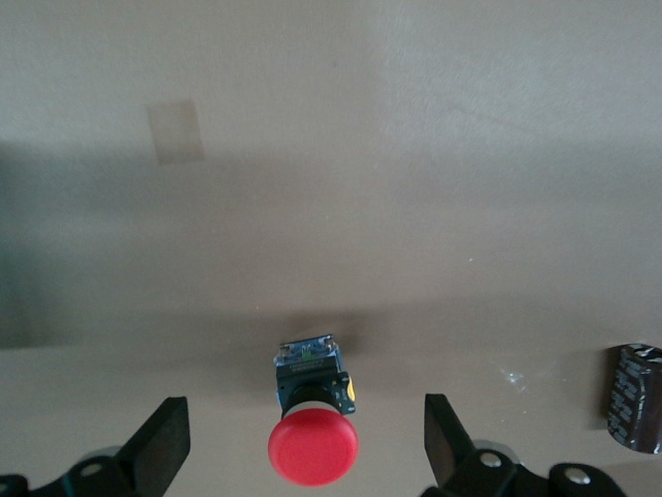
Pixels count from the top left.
TCP line-up move for the red button	0.1 in right, then 0.7 in down
